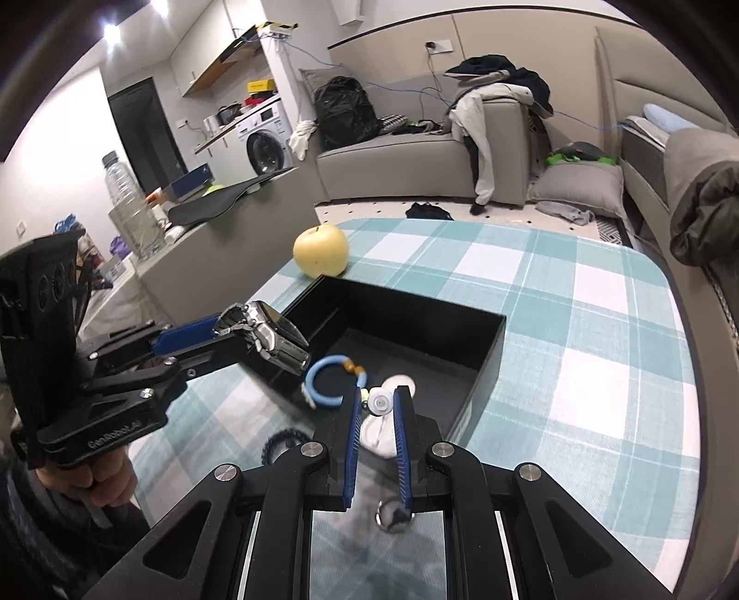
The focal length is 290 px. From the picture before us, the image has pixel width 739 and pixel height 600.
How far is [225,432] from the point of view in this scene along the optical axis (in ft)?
0.805

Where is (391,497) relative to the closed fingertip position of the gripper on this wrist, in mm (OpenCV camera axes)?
(8, 90, 45)

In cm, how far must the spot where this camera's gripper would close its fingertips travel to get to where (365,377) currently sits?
12.2

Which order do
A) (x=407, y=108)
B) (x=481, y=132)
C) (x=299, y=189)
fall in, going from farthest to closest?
(x=407, y=108), (x=481, y=132), (x=299, y=189)

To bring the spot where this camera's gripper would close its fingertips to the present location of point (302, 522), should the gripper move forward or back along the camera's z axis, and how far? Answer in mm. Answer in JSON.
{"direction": "back", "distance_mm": 79}

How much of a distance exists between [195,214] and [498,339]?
0.491m

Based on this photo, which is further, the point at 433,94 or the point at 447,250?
the point at 433,94

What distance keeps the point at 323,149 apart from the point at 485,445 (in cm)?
175.5

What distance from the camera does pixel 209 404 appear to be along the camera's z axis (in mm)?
278

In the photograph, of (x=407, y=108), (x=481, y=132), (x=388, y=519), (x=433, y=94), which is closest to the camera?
(x=388, y=519)

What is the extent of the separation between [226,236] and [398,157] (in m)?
1.108

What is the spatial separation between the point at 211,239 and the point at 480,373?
43.5cm

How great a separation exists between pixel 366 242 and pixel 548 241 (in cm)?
28.3

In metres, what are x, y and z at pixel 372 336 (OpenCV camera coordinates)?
(-0.006, 0.017, 0.291)

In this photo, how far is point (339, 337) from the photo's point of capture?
30.1cm

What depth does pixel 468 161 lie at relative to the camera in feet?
3.480

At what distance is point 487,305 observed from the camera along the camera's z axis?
28.6 centimetres

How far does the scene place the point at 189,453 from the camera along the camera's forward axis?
0.231 metres

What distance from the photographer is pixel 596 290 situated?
25.8 centimetres

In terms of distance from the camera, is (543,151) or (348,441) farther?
(543,151)

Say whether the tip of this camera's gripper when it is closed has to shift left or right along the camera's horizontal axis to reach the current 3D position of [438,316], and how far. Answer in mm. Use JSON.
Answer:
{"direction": "right", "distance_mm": 45}

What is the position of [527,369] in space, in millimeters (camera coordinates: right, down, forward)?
(129, 42, 221)

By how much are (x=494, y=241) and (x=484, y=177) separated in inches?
34.68

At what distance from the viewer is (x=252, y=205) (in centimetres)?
42.9

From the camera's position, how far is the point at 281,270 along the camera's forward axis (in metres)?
0.455

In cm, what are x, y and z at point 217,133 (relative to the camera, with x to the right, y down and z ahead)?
(-156.8, -183.1, 201.3)

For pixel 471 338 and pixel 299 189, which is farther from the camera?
pixel 299 189
